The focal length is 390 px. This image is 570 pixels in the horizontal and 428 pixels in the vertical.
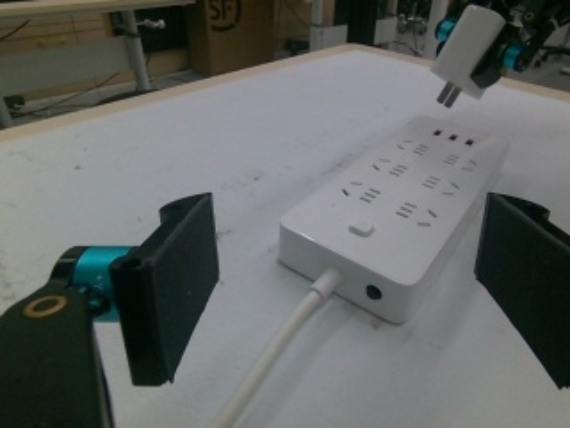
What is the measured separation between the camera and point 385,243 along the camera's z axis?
0.21 metres

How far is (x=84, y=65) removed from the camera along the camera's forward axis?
166.7 centimetres

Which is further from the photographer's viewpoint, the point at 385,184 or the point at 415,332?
the point at 385,184

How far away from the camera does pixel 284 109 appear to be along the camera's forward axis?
0.44 m

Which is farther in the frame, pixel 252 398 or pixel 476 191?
pixel 476 191

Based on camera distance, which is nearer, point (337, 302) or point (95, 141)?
point (337, 302)

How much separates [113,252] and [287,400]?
0.12 metres

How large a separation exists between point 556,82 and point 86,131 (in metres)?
3.26

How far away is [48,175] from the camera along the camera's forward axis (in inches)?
12.75

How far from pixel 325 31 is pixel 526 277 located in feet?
7.77

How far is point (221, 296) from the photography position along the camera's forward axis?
21.9 cm

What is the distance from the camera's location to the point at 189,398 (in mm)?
172

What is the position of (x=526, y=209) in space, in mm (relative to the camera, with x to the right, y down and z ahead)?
(58, -1, 88)

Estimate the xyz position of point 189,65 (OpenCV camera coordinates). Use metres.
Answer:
(-0.637, -1.005, 2.657)

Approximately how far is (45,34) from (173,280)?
88.99 inches

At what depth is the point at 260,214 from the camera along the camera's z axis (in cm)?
28.1

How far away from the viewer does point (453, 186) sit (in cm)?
25.7

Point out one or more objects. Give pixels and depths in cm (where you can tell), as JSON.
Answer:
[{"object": "charger", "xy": [469, 52], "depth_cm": 25.4}, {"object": "power strip", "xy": [399, 214], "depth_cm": 23.0}, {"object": "cable", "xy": [273, 348]}]
